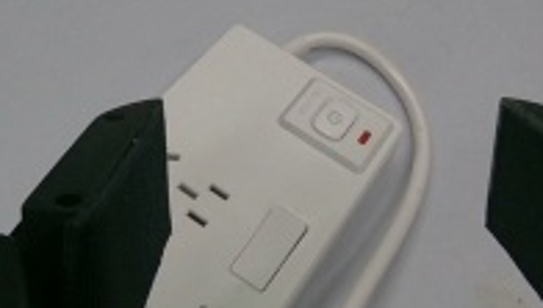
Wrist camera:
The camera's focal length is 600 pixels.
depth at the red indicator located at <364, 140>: 23.1 cm
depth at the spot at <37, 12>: 27.8 cm
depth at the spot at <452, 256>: 23.9 cm
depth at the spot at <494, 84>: 28.7 cm
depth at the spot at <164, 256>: 20.3 cm
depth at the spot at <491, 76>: 28.9 cm
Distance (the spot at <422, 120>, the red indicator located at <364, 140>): 4.7 cm
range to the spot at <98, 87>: 26.2 cm
